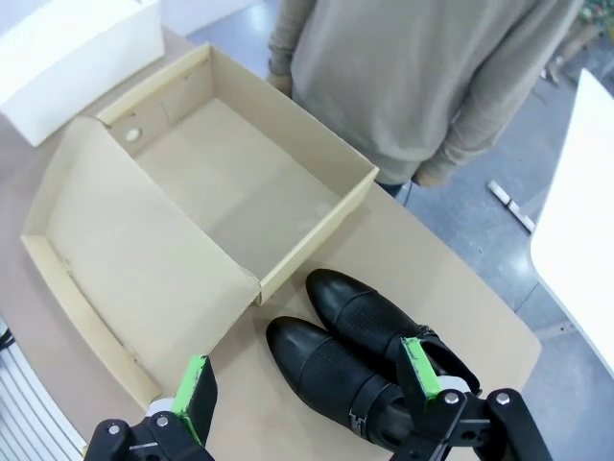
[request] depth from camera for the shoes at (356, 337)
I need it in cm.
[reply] 41.5 centimetres
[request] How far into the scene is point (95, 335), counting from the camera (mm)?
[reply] 394 millimetres
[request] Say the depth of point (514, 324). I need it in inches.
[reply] 19.9 inches
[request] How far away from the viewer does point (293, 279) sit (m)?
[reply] 0.487 metres
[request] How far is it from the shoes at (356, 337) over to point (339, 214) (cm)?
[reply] 15.2 centimetres
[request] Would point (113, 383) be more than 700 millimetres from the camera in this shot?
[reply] no
